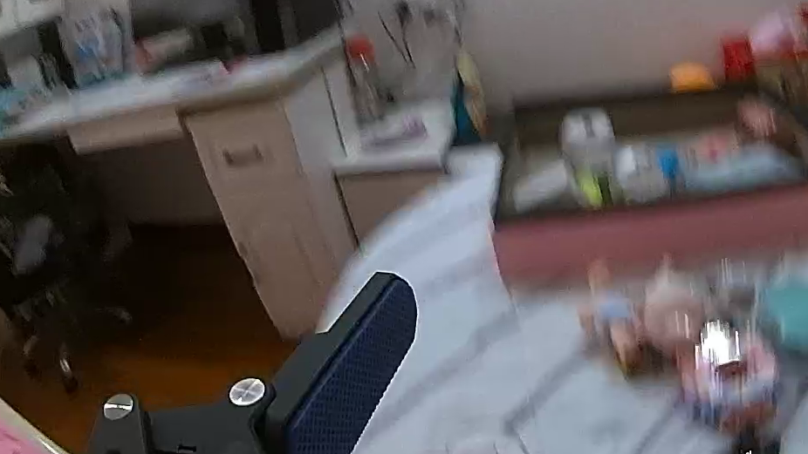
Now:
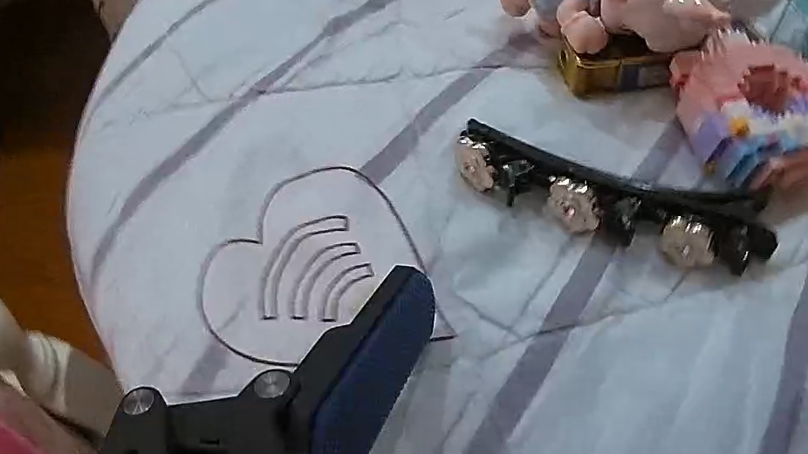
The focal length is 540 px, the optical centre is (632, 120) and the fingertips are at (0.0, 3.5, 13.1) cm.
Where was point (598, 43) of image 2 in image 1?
[633, 354]
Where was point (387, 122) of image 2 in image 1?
[516, 396]
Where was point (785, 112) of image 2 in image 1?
[741, 386]
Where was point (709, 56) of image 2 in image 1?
[695, 359]
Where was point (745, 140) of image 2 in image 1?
[709, 407]
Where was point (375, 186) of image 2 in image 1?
[512, 433]
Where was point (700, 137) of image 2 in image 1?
[689, 404]
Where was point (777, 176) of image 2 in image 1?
[735, 422]
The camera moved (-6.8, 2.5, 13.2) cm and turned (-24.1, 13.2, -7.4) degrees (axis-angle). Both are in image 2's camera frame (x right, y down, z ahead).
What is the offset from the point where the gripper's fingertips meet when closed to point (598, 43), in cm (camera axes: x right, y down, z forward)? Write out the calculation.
Match in image 1: (633, 354)
Lens distortion: small
Corrected for the turn = (633, 354) rotated by (24.1, -13.2, 7.4) degrees = (496, 107)
Shift in x = 496 − 598 = -102 px
Pixels from centre = 496 − 632 = -136 px
Depth = (focal length × move right − pixels from centre × move ahead) ÷ shift = (540 × (-6.8) − (-136) × 13.2) ÷ (-102) = (-3672 − (-1795.2)) ÷ (-102) = -1876.8 ÷ (-102) = 18.4 cm
Right of the camera = (x − centre x) × depth ÷ focal length = (598 − 632) × 18.4 ÷ 540 = -1.2 cm
Down from the camera = (y − centre y) × depth ÷ focal length = (43 − 120) × 18.4 ÷ 540 = -2.6 cm
From the fingertips = (right, down, depth) − fingertips = (-1.2, -2.6, 18.4) − (0.0, 3.5, 13.1) = (-1.2, -6.1, 5.3) cm
Is that point where the fingertips would close? no
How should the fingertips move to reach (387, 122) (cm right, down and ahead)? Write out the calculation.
Match in image 1: (516, 396)
Lens distortion: too large to triangulate
Depth ≈ 15.6 cm
Right of the camera ≈ -7.7 cm
Down from the camera ≈ 0.1 cm
From the fingertips = (right, down, depth) − fingertips = (-7.7, 0.1, 15.6) − (0.0, 3.5, 13.1) = (-7.7, -3.4, 2.5) cm
Is that point where the fingertips would close? no
